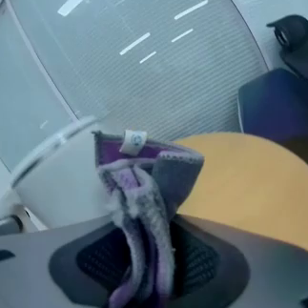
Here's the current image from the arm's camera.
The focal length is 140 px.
[request] What's the distance to the spot at (115, 46) from the camera position in cm? Leave out the unit.
[reply] 60.5
[request] The spot at (158, 232) and the spot at (242, 55): which of them is farther from the lens?
[reply] spot at (242, 55)
[request] Range to the spot at (85, 235) in cm? Leave out the unit.
[reply] 6.5
[request] I'd like to know the distance between the spot at (115, 46) and the spot at (200, 66). Use cm. Leave out the unit.
[reply] 45.0
[request] Which object has the greater depth, the spot at (192, 234) or the spot at (200, 66)?
[reply] spot at (200, 66)
